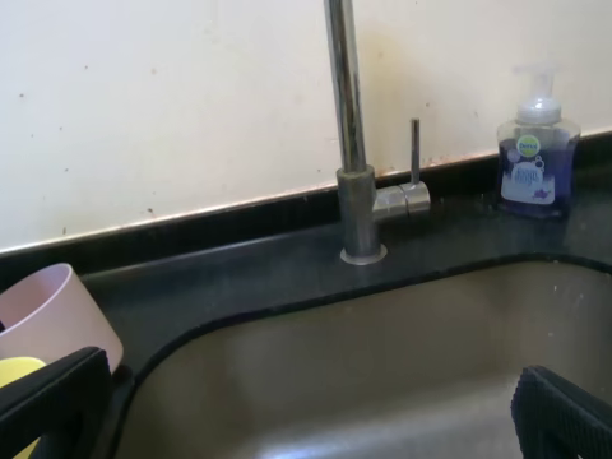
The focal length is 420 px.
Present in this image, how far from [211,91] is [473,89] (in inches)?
8.77

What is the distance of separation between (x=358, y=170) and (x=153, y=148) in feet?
0.572

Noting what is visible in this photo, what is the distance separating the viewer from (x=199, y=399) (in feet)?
0.945

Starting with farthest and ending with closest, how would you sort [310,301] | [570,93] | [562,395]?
1. [570,93]
2. [310,301]
3. [562,395]

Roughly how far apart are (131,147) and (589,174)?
0.411 metres

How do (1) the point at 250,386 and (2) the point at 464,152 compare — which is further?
(2) the point at 464,152

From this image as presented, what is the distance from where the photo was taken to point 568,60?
0.356 meters

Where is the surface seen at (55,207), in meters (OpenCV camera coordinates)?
(-0.217, -0.019, 0.364)

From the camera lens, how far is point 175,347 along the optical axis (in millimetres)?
286

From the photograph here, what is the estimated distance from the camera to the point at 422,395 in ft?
0.985

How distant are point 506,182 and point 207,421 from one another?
0.299 metres

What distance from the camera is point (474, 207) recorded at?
14.43 inches

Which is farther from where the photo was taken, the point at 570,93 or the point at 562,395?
the point at 570,93

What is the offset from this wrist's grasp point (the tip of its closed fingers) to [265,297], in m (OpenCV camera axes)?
(-0.032, 0.020, 0.210)

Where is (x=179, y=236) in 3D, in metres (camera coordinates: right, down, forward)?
(-0.112, 0.006, 0.369)

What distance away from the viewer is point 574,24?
13.57 inches

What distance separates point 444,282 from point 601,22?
10.41 inches

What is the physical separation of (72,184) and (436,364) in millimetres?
334

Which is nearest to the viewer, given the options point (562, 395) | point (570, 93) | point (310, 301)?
point (562, 395)

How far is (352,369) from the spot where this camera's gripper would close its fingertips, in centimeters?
22.3

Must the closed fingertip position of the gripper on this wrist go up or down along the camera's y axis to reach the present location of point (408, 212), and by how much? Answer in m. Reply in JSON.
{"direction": "up", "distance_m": 0.043}

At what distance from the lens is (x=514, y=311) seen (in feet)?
1.017

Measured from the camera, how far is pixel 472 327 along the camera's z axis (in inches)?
12.22

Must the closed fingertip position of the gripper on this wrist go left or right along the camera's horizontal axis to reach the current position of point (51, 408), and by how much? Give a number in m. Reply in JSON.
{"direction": "left", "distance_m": 0.049}

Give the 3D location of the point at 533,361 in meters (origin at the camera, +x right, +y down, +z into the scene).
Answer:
(0.171, 0.099, 0.306)

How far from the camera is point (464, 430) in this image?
10.47 inches
